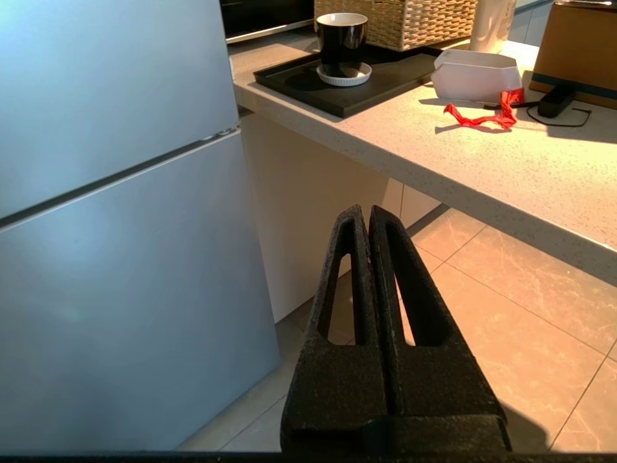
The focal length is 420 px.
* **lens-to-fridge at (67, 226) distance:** 660 mm.
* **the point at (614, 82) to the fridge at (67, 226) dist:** 898 mm.
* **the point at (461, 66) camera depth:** 672 mm.
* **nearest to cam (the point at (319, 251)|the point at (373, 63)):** The point at (373, 63).
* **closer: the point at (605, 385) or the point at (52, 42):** The point at (52, 42).
